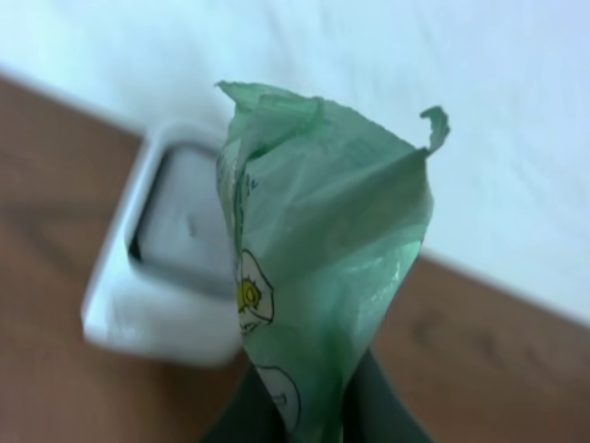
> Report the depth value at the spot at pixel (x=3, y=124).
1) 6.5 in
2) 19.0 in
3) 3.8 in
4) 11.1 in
4)
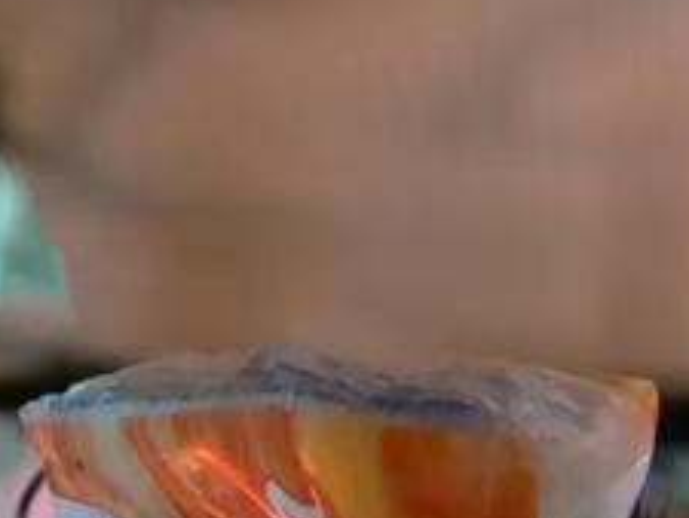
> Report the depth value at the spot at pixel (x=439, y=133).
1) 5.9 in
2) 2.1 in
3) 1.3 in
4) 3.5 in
1)
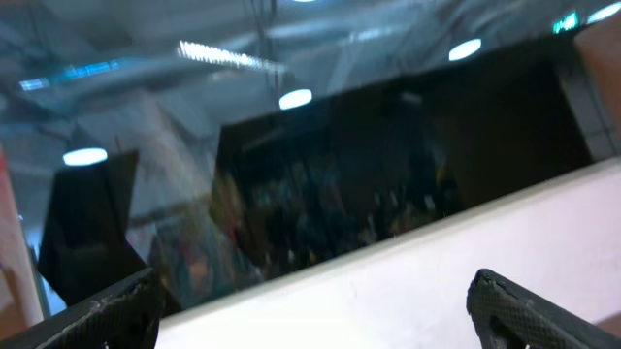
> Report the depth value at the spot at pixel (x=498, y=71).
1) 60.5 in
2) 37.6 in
2)
